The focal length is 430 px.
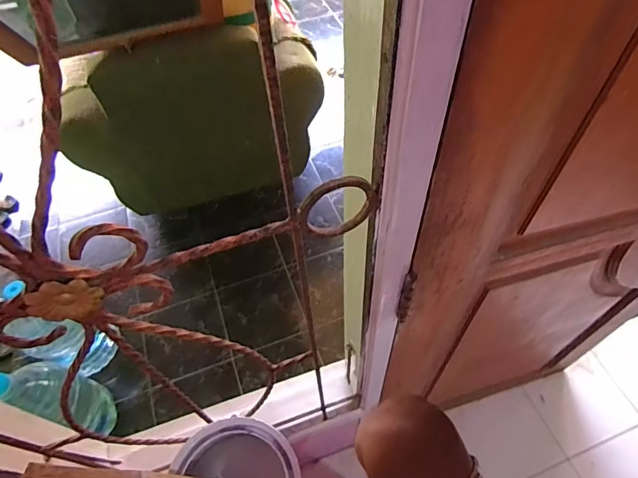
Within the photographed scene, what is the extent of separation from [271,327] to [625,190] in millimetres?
1367

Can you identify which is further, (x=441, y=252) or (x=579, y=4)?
(x=441, y=252)

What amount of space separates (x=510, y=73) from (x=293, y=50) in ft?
4.747

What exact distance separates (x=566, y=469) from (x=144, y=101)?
1.912 meters

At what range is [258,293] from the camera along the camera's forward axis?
175.2 centimetres

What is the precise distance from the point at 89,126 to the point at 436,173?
158.9 centimetres

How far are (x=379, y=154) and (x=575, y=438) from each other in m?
1.438

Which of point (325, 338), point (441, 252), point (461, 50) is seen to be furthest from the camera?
point (325, 338)

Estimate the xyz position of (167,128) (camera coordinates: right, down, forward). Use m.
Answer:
(-0.616, -0.450, 1.769)

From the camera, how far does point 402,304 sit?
0.619m

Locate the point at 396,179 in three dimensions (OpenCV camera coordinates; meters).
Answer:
(0.071, -0.054, 0.395)

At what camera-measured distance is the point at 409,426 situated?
42.4 cm

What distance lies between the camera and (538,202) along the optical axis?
518mm

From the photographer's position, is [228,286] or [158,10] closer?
[158,10]

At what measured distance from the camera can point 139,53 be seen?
1.450 metres

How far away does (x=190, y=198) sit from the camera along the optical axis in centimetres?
204.2

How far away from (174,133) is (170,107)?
128 mm

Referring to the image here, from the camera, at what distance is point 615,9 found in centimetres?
31.2

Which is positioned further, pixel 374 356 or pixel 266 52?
pixel 374 356

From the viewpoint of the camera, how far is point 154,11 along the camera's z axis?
4.374ft

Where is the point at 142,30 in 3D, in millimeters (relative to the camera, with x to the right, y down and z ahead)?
(-558, -661, 1375)

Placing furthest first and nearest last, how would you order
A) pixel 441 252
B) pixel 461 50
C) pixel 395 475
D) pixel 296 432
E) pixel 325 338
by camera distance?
pixel 325 338 → pixel 296 432 → pixel 441 252 → pixel 395 475 → pixel 461 50

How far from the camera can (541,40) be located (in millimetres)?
312
